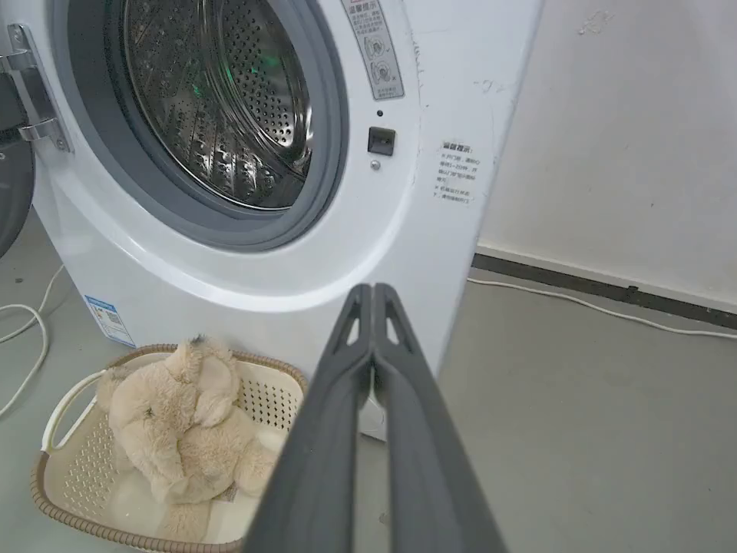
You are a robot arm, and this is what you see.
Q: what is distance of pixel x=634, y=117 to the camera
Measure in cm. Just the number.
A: 66.8
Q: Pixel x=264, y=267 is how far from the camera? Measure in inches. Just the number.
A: 18.1
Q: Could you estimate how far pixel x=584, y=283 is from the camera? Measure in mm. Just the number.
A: 884
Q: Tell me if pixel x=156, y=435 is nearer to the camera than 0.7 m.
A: yes
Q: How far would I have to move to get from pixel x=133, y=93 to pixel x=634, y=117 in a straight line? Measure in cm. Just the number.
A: 80.7
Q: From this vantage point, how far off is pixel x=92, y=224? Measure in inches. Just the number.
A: 19.5
